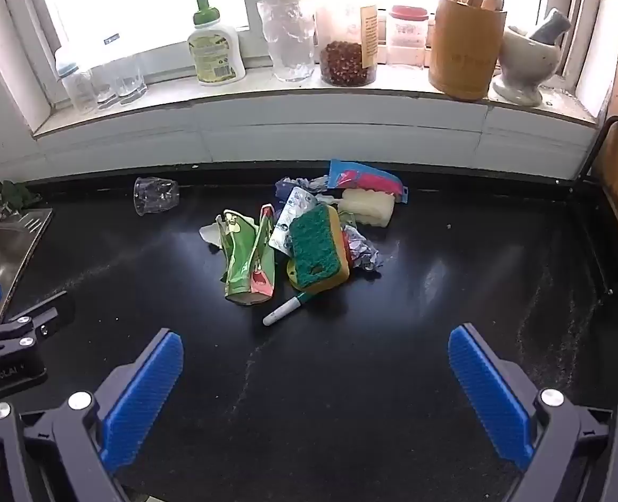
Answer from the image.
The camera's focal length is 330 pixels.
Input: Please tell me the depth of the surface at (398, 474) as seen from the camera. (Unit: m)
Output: Approximately 0.290 m.
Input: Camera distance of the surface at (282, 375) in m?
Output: Approximately 0.371 m.
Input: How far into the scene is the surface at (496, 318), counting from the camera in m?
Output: Approximately 0.379 m.
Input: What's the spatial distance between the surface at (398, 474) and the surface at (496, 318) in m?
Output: Approximately 0.236 m.
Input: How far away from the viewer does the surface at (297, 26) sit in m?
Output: Approximately 0.363 m.
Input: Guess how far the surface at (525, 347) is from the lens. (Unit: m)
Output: Approximately 0.349 m.
